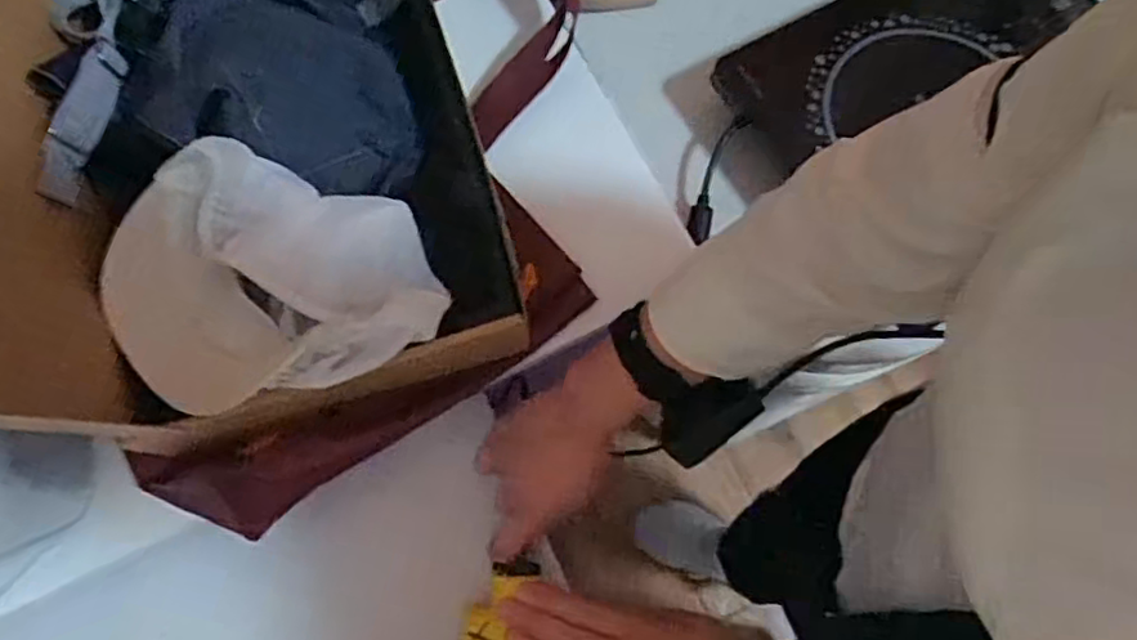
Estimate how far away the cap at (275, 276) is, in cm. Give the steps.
Endpoints: (99, 296), (450, 296)
Real size ≈ 22.6 cm
Size in pixels = 450 - 99 = 351 px
Focal length ≈ 790 px
Distance = focal length × real size / size in pixels = 790 × 22.6 / 351 = 50.9 cm
